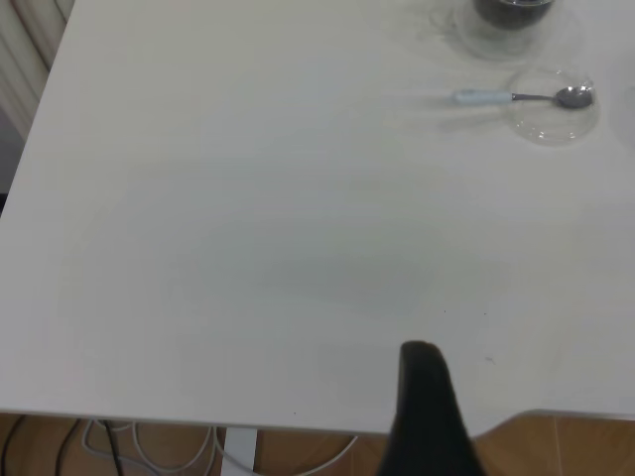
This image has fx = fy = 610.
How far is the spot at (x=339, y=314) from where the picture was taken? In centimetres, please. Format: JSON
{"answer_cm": 48.3}
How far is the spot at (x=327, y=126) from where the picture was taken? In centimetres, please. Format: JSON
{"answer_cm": 56.1}
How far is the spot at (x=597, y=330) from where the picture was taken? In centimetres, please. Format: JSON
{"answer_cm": 47.4}
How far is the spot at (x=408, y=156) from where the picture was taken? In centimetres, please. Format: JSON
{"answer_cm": 54.6}
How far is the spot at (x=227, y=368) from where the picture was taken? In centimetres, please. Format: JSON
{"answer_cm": 46.6}
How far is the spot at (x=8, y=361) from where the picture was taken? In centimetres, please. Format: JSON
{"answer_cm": 47.1}
